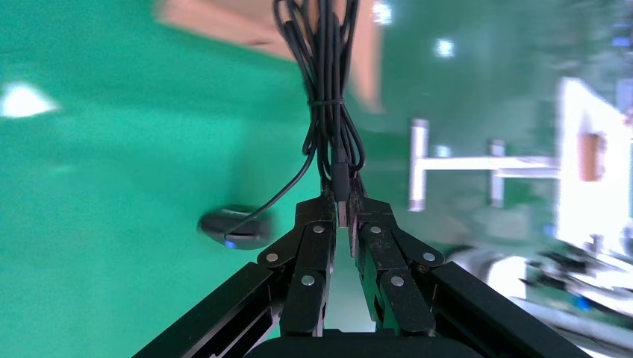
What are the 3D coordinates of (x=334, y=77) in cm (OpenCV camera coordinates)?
(0.7, -4.8, 14.7)

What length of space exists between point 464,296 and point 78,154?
28.2cm

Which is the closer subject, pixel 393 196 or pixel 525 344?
pixel 525 344

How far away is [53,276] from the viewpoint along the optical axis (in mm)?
242

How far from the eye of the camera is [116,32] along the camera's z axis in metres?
0.261

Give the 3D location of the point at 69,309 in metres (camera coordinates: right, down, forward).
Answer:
(-0.192, 0.098, 0.248)

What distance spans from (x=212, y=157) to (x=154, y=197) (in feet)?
0.207

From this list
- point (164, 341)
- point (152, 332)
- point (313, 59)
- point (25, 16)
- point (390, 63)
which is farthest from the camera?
point (390, 63)

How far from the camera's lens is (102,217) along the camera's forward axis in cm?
26.0

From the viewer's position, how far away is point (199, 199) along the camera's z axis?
30.7 centimetres

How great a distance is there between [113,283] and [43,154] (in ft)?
0.372

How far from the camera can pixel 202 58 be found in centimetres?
30.5

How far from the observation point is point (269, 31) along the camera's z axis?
298mm

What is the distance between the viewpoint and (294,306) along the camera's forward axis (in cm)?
8.0

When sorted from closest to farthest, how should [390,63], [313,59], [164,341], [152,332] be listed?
[164,341] → [313,59] → [152,332] → [390,63]

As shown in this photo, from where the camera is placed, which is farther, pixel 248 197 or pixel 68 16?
pixel 248 197

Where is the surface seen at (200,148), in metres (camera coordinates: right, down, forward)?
(-0.111, -0.032, 0.306)

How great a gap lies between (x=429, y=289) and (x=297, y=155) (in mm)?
289

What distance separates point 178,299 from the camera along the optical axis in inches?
11.74

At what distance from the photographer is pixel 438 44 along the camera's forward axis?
54.7cm

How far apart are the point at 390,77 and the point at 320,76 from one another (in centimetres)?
35.7

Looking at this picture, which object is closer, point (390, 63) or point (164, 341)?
point (164, 341)

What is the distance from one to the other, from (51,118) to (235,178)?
0.497 feet
